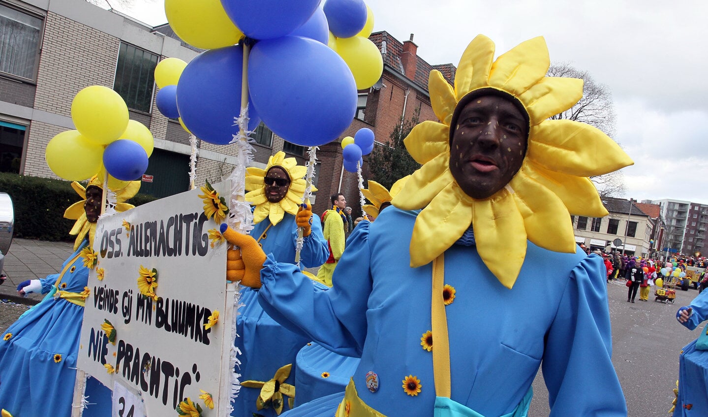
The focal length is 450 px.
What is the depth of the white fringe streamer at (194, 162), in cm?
308.8
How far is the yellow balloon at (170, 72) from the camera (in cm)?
319.1
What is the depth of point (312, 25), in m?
1.93
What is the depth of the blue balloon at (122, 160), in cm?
315.2
